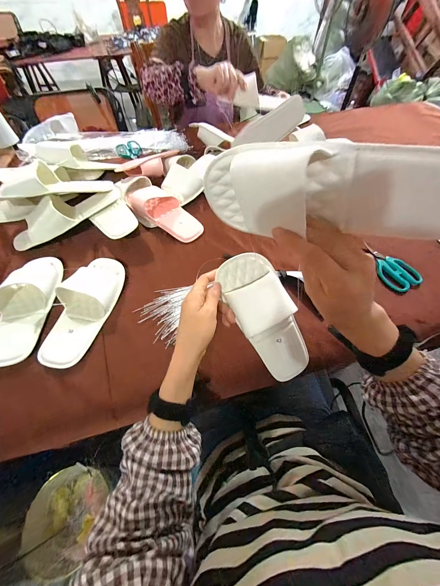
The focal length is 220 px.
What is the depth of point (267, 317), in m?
0.32
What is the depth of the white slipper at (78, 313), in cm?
42.7
